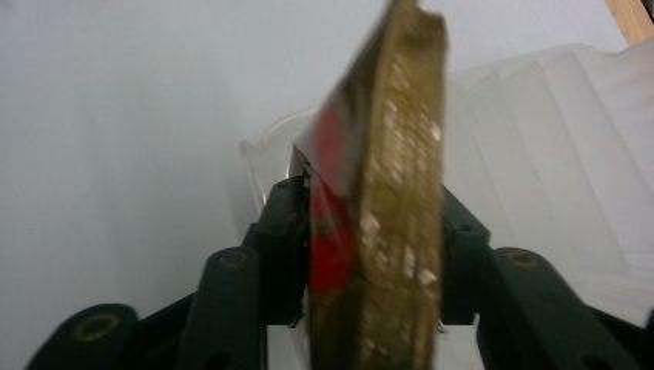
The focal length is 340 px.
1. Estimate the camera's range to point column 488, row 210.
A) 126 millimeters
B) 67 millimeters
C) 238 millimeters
C) 238 millimeters
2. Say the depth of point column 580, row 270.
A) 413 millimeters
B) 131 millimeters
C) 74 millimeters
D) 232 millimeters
D) 232 millimeters
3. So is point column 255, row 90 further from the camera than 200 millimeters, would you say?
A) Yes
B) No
A) Yes
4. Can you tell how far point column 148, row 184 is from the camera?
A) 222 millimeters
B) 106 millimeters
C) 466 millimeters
A) 222 millimeters
